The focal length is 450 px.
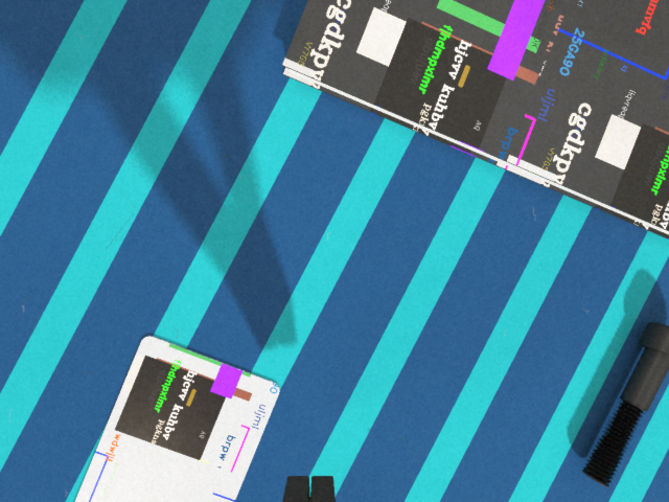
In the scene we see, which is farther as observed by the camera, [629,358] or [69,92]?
[629,358]

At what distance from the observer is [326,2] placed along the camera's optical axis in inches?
6.16

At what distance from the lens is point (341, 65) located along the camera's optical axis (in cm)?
15.8

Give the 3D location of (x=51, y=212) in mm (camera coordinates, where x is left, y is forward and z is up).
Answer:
(101, 160, 14)

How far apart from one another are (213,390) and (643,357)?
16.4cm

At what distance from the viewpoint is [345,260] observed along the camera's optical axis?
16.9 cm

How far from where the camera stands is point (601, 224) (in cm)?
17.7

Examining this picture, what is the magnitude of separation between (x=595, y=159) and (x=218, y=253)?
14.4 cm

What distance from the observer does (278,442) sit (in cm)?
16.9

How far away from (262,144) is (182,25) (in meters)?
0.051

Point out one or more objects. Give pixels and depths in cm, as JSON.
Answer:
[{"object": "bolt", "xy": [631, 403], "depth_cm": 16.9}, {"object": "book", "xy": [512, 86], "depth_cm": 16.3}, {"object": "card", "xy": [179, 430], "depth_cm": 16.5}]

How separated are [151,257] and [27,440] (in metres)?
0.079

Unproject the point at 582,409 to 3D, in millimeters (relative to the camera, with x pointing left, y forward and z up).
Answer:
(-99, 179, -63)

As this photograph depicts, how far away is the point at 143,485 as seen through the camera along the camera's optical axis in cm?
16.5

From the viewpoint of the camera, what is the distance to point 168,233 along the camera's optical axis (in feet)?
0.537

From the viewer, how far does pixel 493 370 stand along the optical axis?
17.5cm
